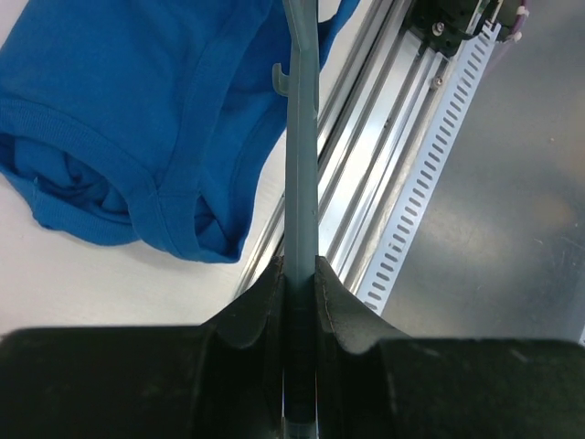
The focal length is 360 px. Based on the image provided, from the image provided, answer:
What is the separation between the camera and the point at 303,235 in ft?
0.392

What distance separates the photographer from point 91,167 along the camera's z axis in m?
0.237

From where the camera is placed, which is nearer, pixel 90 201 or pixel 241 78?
pixel 90 201

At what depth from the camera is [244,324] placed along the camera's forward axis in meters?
0.080

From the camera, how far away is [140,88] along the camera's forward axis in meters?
0.242

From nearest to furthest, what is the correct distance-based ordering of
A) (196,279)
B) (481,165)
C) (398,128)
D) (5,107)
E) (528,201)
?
(5,107), (196,279), (398,128), (481,165), (528,201)

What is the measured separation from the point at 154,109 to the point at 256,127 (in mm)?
86

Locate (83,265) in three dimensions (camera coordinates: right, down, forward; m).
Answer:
(-0.166, 0.035, 0.275)

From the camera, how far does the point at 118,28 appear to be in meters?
0.241

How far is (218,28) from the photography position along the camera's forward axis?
0.250 metres

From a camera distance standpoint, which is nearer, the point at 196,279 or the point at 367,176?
the point at 196,279

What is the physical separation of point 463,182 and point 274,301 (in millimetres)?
379

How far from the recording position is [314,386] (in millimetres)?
104

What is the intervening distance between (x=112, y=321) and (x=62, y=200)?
10.4cm

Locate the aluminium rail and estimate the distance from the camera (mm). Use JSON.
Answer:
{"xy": [366, 201], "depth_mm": 367}

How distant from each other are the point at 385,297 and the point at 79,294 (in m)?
0.285

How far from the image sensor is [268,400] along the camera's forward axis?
0.070 meters

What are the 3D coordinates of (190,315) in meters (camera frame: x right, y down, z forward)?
(-0.092, 0.083, 0.308)
